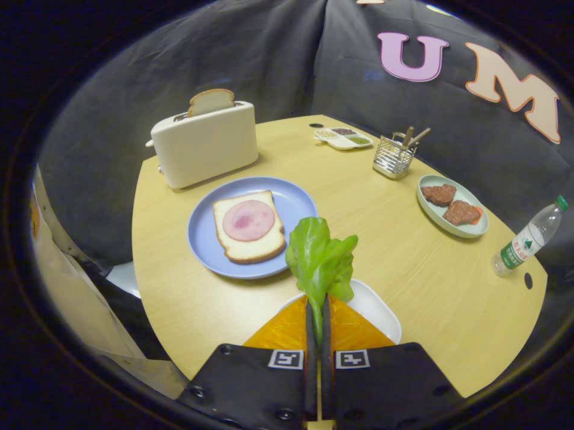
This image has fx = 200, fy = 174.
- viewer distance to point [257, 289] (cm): 24
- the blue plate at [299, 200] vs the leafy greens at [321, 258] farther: blue plate
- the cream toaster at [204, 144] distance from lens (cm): 35
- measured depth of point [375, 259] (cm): 27
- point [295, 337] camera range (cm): 8
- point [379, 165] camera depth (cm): 42
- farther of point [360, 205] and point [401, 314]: point [360, 205]
